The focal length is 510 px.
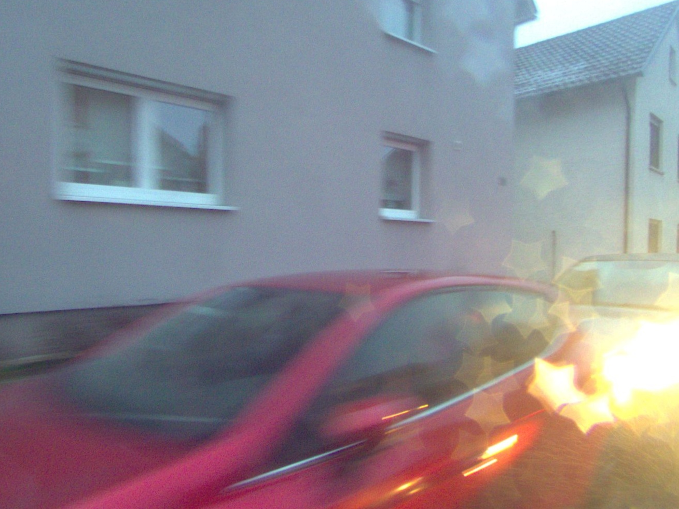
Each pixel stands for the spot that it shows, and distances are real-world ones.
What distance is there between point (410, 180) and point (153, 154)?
4.78 meters

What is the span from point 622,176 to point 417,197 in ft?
24.8

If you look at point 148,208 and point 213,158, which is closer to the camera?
point 148,208

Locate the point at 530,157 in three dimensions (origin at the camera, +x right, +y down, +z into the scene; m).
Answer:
(5.60, -2.75, 15.79)

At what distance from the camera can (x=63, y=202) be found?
4.79 metres

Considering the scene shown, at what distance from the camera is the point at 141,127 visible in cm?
557

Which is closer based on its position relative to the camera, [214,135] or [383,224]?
[214,135]

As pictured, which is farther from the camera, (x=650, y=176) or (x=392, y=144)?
(x=650, y=176)

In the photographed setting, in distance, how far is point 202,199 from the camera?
6074 millimetres

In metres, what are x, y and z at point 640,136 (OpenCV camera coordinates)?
(7.45, -2.83, 13.51)

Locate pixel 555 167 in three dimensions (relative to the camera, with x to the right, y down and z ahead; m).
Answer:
(5.96, -2.32, 14.91)

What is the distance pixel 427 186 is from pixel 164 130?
15.0ft

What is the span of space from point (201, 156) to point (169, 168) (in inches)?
17.3

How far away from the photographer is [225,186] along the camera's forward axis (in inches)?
246

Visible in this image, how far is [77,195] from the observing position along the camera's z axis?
5088mm

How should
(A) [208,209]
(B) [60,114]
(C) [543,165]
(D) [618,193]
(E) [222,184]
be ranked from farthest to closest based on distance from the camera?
(C) [543,165] > (D) [618,193] > (E) [222,184] > (A) [208,209] > (B) [60,114]

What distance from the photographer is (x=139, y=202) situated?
208 inches

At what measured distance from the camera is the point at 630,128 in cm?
1359

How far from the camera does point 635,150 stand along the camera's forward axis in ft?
44.2

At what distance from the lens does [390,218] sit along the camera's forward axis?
26.5ft

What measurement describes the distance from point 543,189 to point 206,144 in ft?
37.8

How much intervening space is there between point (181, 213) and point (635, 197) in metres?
12.1

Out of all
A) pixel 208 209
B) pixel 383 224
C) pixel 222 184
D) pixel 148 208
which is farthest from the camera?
pixel 383 224
